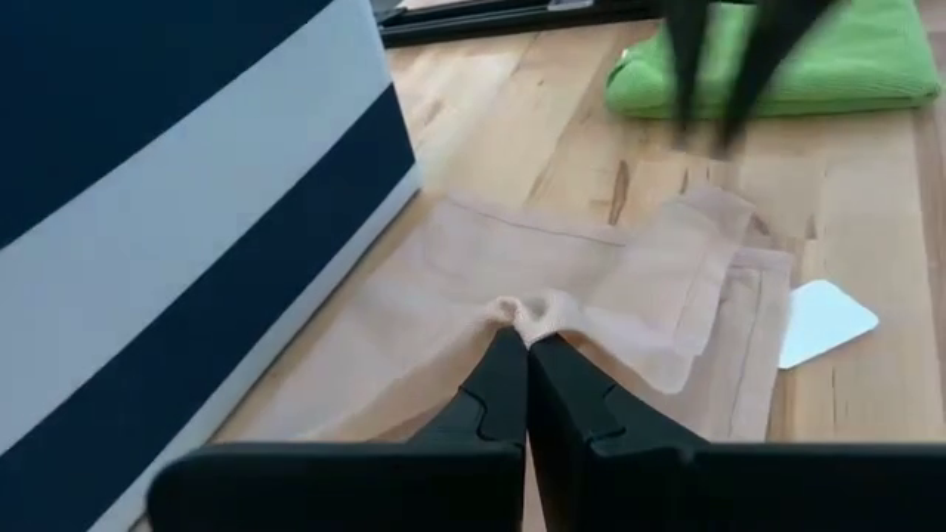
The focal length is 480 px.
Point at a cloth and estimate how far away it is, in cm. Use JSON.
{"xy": [491, 268], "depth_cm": 31.1}
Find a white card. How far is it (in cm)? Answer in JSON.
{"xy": [829, 318], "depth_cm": 22.5}
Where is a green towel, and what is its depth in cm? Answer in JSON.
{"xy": [862, 67], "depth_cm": 30.5}
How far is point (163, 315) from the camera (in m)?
0.217
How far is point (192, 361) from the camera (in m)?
0.240
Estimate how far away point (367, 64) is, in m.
0.273
